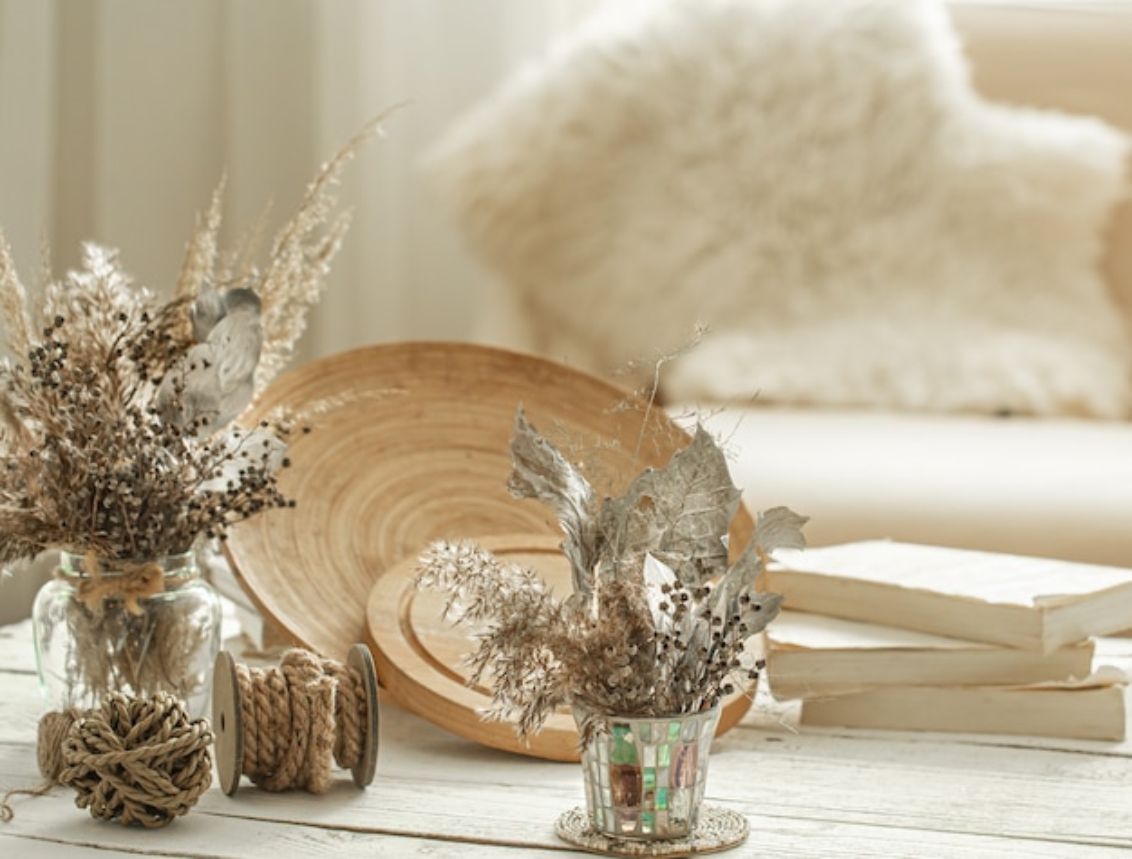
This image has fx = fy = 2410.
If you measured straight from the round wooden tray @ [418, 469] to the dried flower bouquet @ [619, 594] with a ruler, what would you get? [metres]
0.43
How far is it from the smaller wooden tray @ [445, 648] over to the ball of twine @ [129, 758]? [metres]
0.24
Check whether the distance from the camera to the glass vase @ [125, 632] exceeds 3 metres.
no
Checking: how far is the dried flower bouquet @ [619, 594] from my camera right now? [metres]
1.16
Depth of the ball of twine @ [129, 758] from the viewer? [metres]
1.21
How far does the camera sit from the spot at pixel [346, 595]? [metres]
1.47
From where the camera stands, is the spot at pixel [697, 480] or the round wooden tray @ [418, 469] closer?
spot at pixel [697, 480]
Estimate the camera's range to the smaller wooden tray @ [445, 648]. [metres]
1.39
